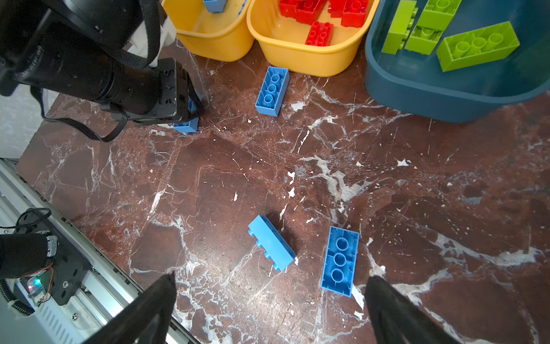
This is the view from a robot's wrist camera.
> Would the side-lying blue brick at pixel (278, 76) have a bigger row number than the red lego at pixel (354, 15) in an image array where row 0 is the top?
Yes.
> Ranked by vertical place in the image, with rank 1 nearest the top edge, which of the side-lying blue brick at pixel (278, 76) or the red lego at pixel (354, 15) has the lower-numbered rank?
The red lego.
